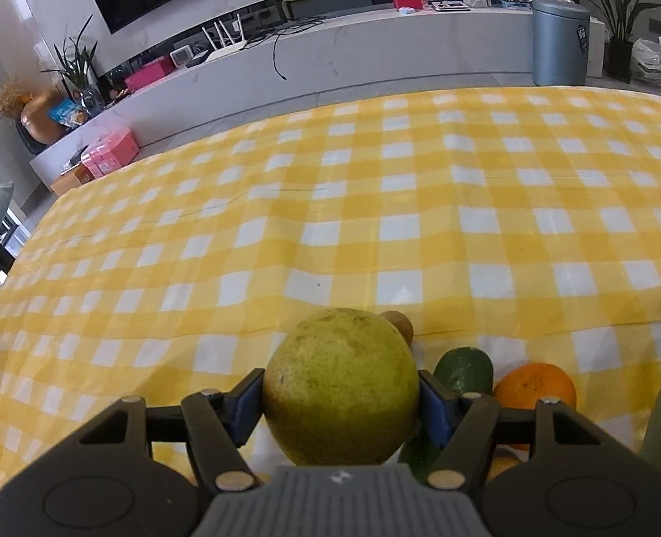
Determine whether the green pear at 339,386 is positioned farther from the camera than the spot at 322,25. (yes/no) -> No
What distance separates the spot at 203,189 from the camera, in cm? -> Approximately 39 centimetres
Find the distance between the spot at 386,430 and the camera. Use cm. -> Approximately 10 centimetres
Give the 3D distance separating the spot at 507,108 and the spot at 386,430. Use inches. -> Approximately 16 inches
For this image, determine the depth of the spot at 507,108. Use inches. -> Approximately 14 inches
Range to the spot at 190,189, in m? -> Approximately 0.40 metres
